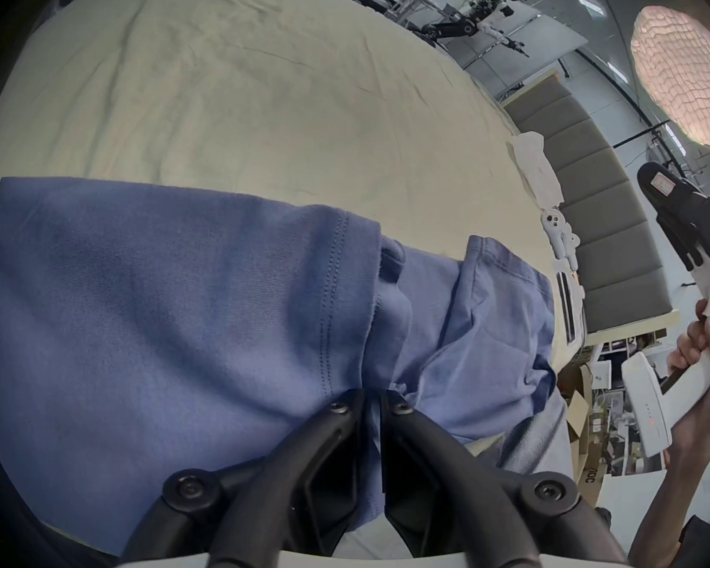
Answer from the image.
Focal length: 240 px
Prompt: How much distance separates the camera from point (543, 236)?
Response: 442 mm

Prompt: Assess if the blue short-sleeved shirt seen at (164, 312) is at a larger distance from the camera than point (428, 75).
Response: no

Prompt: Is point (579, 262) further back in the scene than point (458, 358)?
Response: yes

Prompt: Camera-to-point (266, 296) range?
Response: 92 mm

